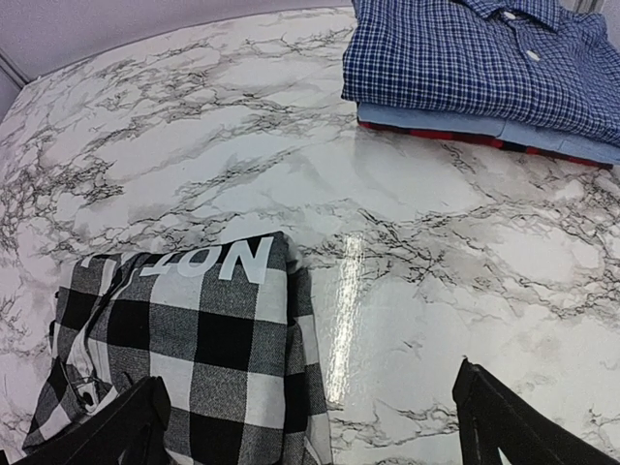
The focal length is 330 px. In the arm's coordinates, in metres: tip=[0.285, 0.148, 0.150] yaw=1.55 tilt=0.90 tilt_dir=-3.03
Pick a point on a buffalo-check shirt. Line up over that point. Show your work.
Buffalo-check shirt: pixel (194, 339)
Where the gripper would land: (338, 385)
Offset right in the picture: about -0.090 m
Offset up in the picture: about 0.030 m
Picture right, in the arm's axes = (cos(yaw), sin(yaw)) = (cos(1.55), sin(1.55)) = (0.021, 1.000)
Picture up, in the arm's axes = (-sin(yaw), cos(yaw)) = (-1.000, 0.021)
Move = offset right * picture right + offset up * picture up = -0.090 * (0.021, 1.000) + 0.030 * (-1.000, 0.021) = (-0.032, -0.089) m
Goal = tip + move = (0.285, 0.148) + (-0.032, -0.089) = (0.253, 0.059) m
Length of the move = sqrt((-0.032)^2 + (-0.089)^2) = 0.095 m
Lined up already (within 0.02 m)? 0.095 >= 0.02, so no
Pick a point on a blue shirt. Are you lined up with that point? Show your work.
Blue shirt: pixel (455, 58)
Where the gripper would land: (338, 385)
Offset right in the picture: about 0.109 m
Offset up in the picture: about 0.209 m
Picture right, in the arm's axes = (cos(yaw), sin(yaw)) = (cos(1.55), sin(1.55)) = (0.021, 1.000)
Picture up, in the arm's axes = (-sin(yaw), cos(yaw)) = (-1.000, 0.021)
Move = offset right * picture right + offset up * picture up = 0.109 * (0.021, 1.000) + 0.209 * (-1.000, 0.021) = (-0.207, 0.113) m
Goal = tip + move = (0.285, 0.148) + (-0.207, 0.113) = (0.078, 0.261) m
Length of the move = sqrt((-0.207)^2 + 0.113^2) = 0.236 m
Lined up (within 0.02 m)? 0.236 >= 0.02, so no
